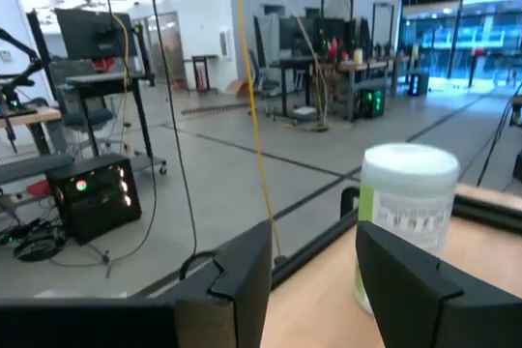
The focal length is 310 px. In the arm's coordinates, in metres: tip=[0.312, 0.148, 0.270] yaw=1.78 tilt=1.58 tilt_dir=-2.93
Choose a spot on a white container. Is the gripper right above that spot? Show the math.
White container: pixel (404, 217)
Where the gripper would land: below the image
Error right in the image ≈ 0.118 m
Error up in the image ≈ 0.211 m
Image right, in the arm's axes = (cos(yaw), sin(yaw)) = (cos(1.78), sin(1.78)) = (-0.208, 0.978)
Image up, in the arm's axes = (-sin(yaw), cos(yaw)) = (-0.978, -0.208)
Move = error right × image right + error up × image up = 0.118 × (-0.208, 0.978) + 0.211 × (-0.978, -0.208) = (-0.231, 0.072) m
New position = tip + move = (0.312, 0.148) + (-0.231, 0.072) = (0.081, 0.220) m
Length of the move = √((-0.231)² + 0.072²) = 0.242 m
Lined up (within 0.02 m)? 0.242 ≥ 0.02, so no
